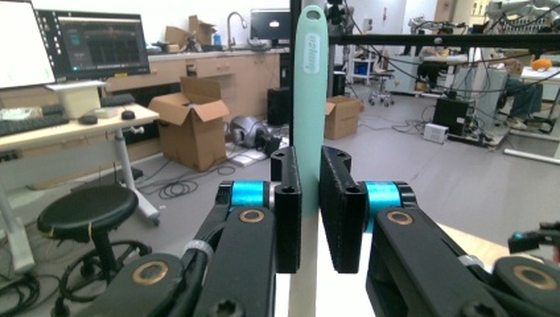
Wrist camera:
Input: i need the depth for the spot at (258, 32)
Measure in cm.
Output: Somewhere near 329.3 centimetres.
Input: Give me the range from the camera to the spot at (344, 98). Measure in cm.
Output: The spot at (344, 98) sits about 309.9 centimetres away.
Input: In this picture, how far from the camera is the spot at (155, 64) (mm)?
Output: I'd say 2375 millimetres.
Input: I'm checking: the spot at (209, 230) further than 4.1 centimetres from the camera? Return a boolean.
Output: true
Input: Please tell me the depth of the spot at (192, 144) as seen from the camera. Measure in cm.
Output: I'd estimate 219.2 centimetres.
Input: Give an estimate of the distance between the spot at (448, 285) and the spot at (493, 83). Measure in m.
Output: About 3.509 metres apart.
